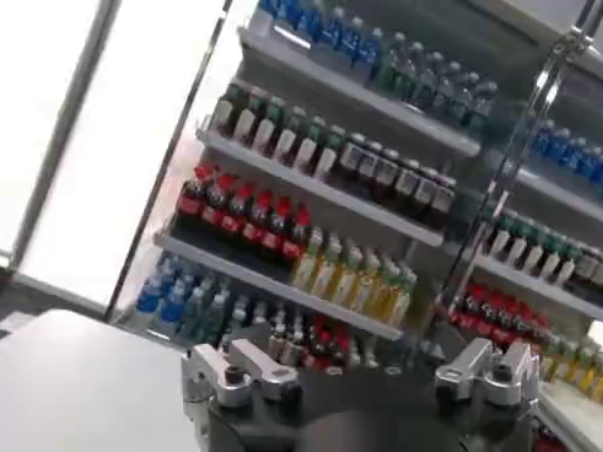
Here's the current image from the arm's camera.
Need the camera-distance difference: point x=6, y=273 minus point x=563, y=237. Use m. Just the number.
0.52
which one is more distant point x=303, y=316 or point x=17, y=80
point x=17, y=80
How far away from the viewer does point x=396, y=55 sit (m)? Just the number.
1.35
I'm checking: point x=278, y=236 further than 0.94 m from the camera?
Yep
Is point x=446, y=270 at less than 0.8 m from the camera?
Nope
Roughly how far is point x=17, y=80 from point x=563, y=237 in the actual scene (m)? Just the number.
2.36
